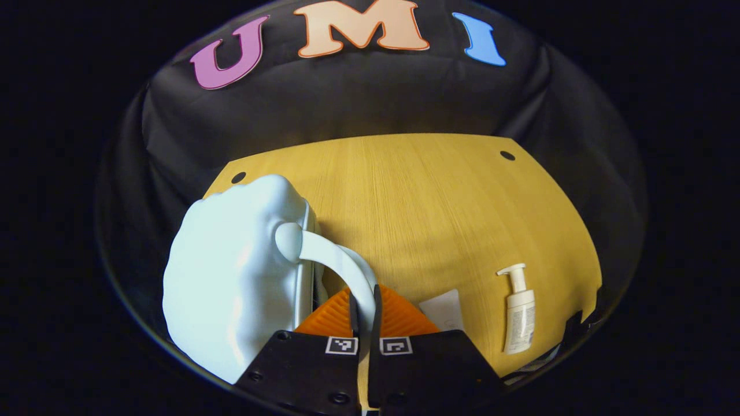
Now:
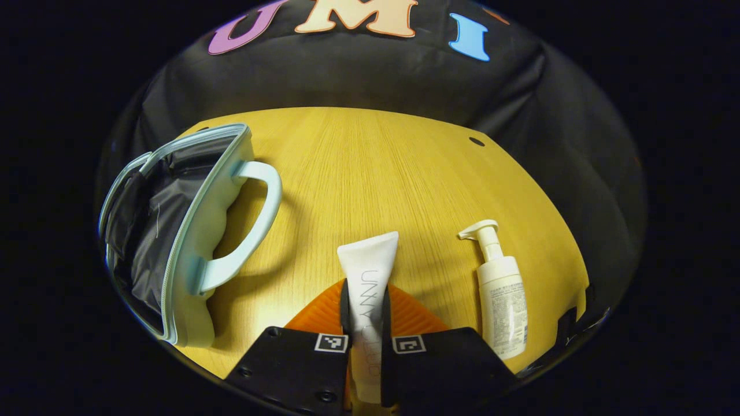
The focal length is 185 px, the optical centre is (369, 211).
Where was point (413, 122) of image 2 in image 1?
[447, 142]
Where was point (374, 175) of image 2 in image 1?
[437, 220]
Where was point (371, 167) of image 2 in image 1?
[432, 211]
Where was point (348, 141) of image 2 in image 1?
[402, 182]
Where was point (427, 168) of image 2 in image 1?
[476, 202]
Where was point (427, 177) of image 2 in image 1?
[478, 212]
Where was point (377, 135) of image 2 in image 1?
[424, 168]
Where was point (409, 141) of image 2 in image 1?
[453, 171]
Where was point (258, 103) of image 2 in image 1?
[288, 137]
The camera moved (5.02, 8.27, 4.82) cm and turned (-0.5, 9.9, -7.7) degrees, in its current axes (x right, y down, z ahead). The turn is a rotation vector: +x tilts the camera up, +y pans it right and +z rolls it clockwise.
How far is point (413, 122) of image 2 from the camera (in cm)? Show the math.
Same point in image 1: (447, 142)
Lens distortion: too large to triangulate
Depth ≈ 46.0 cm
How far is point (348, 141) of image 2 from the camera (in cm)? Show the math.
Same point in image 1: (402, 182)
Lens distortion: too large to triangulate
Depth ≈ 32.0 cm
